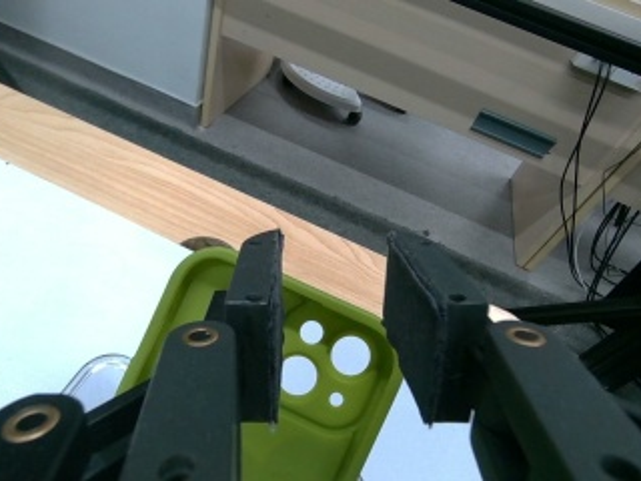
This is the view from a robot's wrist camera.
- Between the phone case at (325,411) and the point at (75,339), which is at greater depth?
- The point at (75,339) is more distant.
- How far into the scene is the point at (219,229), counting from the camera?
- It's roughly 0.328 m from the lens.
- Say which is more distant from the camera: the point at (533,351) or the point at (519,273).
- The point at (519,273) is farther.
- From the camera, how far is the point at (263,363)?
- 0.075 m.
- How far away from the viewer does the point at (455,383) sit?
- 0.077 m from the camera.
